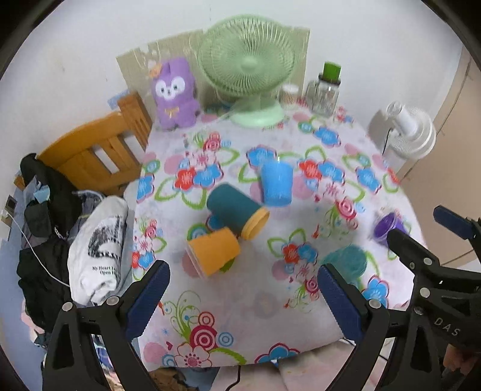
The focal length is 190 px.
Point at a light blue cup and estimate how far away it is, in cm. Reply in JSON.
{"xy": [277, 183], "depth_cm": 33.7}
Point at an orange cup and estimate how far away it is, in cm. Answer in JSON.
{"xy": [213, 253], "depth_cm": 28.0}
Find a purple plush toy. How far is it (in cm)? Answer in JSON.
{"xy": [174, 93], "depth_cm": 42.1}
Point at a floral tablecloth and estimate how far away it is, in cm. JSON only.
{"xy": [255, 316], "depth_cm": 28.1}
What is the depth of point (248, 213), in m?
0.310
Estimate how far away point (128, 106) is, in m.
0.436
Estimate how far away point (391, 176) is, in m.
0.401
